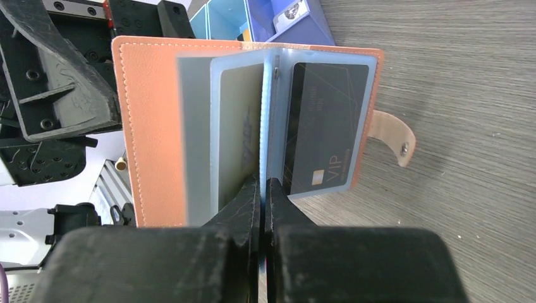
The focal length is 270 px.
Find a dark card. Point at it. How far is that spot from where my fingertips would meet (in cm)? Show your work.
Where the fingertips would meet: at (263, 183), depth ≈ 14.9 cm
Dark card: at (328, 84), depth ≈ 13.8 cm
Ahead = object depth - fingertip depth = 13.8 - 14.9 = -1.1 cm
Right of the fingertips ≈ 3.3 cm
Down from the fingertips ≈ -5.1 cm
Straight-line distance = √(ahead² + right² + down²) = √((-1.1)² + 3.3² + (-5.1)²) = 6.2 cm
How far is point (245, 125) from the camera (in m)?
0.129
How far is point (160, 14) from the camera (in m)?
0.225
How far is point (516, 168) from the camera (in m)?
0.201
